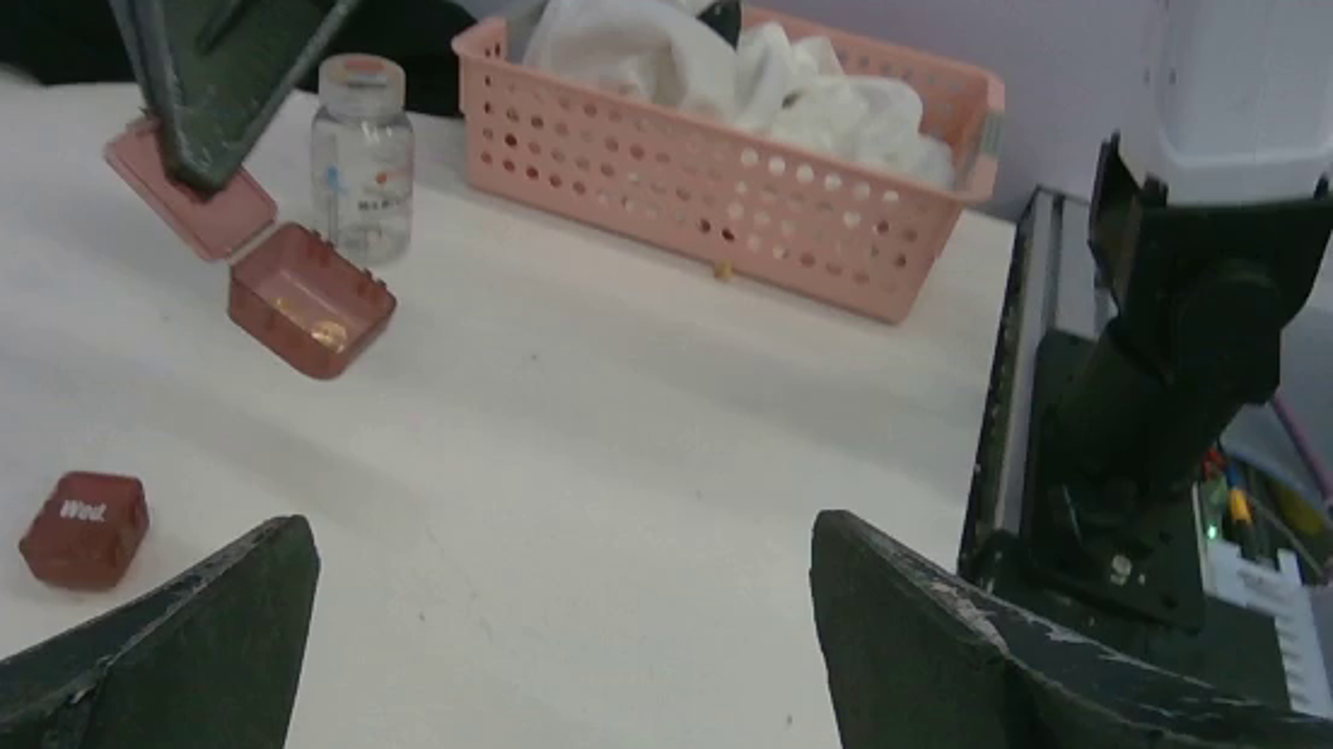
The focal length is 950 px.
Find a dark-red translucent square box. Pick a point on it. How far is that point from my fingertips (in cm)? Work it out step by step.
Where the fingertips would meet: at (560, 533), depth ≈ 14.9 cm
Dark-red translucent square box: at (85, 535), depth ≈ 30.5 cm
Forward = object depth − fingertip depth = 30.5 − 14.9 = 15.6 cm
Right of the fingertips ≈ -15.7 cm
Down from the fingertips ≈ 2.1 cm
Distance = √(forward² + right² + down²) = √(15.6² + (-15.7)² + 2.1²) = 22.2 cm
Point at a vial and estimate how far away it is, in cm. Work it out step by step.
Position in the image: (363, 141)
Opposite edges: (312, 160), (411, 160)
Apparent size = 411 − 312 = 99 px
Real size ≈ 4.7 cm
Distance = focal length × real size / apparent size = 950 × 4.7 / 99 = 45.1 cm
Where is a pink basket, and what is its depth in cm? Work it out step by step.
Position in the image: (805, 221)
Opposite edges: (461, 63), (968, 204)
Apparent size = √((968 − 461)² + (204 − 63)²) = 526 px
Real size ≈ 27.4 cm
Distance = focal length × real size / apparent size = 950 × 27.4 / 526 = 49.5 cm
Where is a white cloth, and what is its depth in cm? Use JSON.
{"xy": [626, 39], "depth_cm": 50.8}
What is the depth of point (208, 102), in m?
0.239
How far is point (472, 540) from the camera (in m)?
0.356
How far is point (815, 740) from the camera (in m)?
0.310
